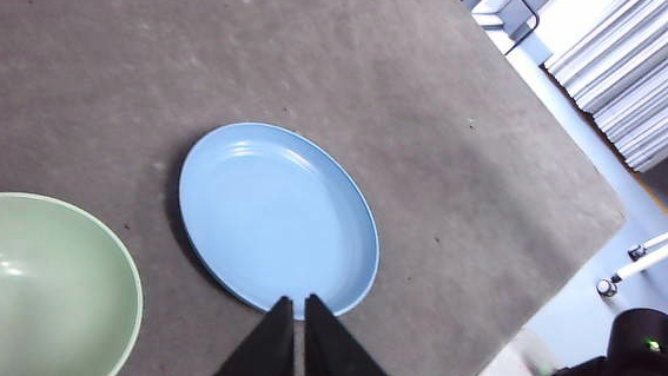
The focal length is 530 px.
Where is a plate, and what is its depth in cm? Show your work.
Location: (278, 215)
Edge pixels: (197, 142), (358, 302)
Span in pixels = √((358 − 197)² + (302 − 142)²) = 227 px
Actual span ≈ 19.7 cm
Distance from the camera = focal length × actual span ÷ span in pixels = 530 × 19.7 ÷ 227 = 46.0 cm
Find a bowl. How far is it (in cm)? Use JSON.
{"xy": [17, 304], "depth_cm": 34.8}
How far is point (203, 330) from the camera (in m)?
0.400
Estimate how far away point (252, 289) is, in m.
0.432
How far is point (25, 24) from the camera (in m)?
0.479
